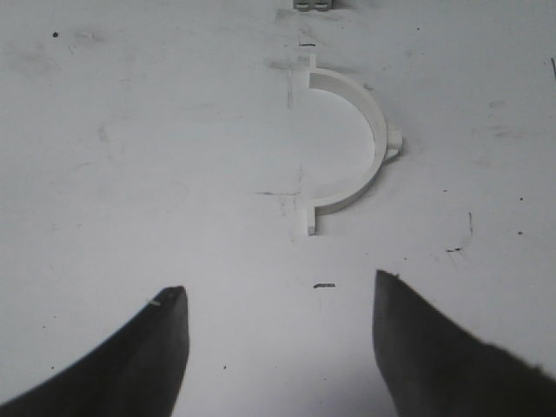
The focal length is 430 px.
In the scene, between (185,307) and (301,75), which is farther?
(301,75)

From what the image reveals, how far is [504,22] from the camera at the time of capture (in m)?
0.385

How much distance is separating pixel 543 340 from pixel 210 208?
0.248 metres

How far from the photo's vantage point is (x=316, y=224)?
32.3 cm

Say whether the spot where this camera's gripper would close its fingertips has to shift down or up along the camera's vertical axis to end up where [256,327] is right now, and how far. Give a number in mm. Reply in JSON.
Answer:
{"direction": "down", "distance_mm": 58}

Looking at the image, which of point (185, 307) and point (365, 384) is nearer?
point (185, 307)

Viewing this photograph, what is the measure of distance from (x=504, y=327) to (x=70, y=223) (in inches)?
12.63

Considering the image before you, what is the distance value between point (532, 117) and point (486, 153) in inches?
2.05

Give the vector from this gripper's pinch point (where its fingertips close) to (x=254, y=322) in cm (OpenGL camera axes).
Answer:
(-1.7, -5.5, -18.2)

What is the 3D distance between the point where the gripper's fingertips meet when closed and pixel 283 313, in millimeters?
190

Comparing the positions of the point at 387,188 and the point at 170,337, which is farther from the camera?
the point at 387,188

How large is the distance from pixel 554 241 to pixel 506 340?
8.2 cm

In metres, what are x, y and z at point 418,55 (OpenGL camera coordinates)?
(0.125, 0.125, -0.376)

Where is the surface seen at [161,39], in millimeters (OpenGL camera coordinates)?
(-104, 145, -393)

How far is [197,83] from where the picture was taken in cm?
37.4

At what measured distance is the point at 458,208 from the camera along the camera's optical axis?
1.057 feet

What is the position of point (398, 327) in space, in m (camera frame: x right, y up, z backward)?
(0.028, -0.029, -0.098)

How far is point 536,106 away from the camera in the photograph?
0.352 meters

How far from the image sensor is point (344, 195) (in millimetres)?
311

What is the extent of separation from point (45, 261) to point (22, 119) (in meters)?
0.131

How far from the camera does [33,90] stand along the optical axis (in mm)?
377

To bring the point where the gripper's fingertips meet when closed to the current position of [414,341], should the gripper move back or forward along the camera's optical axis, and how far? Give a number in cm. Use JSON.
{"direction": "back", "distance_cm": 2.7}

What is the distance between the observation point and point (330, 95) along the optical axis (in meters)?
0.366

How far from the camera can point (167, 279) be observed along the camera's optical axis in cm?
31.2

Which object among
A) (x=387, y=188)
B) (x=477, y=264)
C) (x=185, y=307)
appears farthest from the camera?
(x=387, y=188)

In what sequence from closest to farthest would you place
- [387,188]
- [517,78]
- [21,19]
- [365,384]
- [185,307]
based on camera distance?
1. [185,307]
2. [365,384]
3. [387,188]
4. [517,78]
5. [21,19]

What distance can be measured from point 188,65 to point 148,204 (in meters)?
0.133
